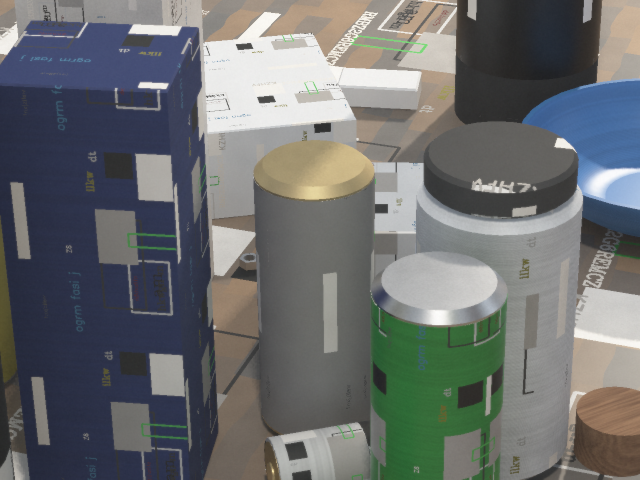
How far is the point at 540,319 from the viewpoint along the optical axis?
774 mm

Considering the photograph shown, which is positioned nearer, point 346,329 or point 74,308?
point 74,308

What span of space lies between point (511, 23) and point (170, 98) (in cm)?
42.1

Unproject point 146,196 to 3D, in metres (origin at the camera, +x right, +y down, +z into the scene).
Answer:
(-0.068, -0.017, 0.725)

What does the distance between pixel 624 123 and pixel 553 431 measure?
13.10 inches

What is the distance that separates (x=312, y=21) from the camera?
1289 mm

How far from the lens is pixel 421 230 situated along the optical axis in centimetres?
77.7

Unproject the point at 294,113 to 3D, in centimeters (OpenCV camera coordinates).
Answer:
(-1.4, -7.1, 103.0)

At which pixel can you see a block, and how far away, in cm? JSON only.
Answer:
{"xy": [381, 88], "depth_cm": 115.5}

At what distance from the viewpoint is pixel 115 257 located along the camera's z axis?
2.431ft

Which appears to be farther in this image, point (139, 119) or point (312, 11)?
point (312, 11)

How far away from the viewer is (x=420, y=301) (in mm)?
699

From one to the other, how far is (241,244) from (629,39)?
0.377 metres

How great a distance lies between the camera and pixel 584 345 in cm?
91.8

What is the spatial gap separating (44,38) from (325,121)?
0.297 metres

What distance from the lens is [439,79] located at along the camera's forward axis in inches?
47.25

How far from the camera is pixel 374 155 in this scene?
1105 mm

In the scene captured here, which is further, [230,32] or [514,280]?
[230,32]
